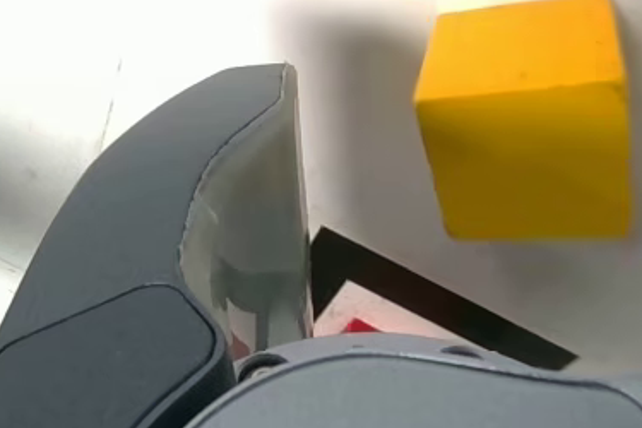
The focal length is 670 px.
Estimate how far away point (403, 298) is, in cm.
23.1
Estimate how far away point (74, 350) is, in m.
0.070
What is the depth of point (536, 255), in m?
0.204
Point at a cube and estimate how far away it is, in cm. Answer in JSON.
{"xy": [529, 115], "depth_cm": 13.2}
